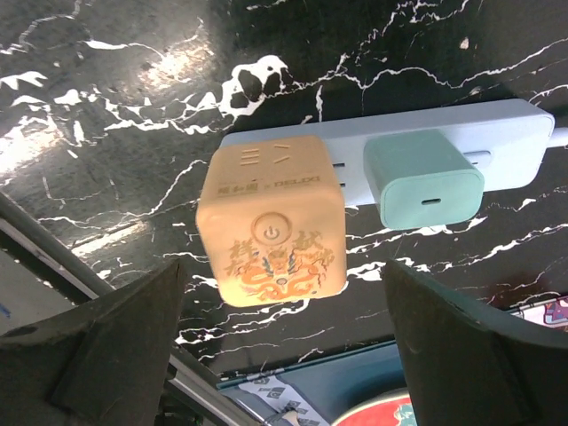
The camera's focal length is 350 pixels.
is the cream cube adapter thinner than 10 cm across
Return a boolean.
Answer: True
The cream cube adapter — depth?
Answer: 12.7 cm.
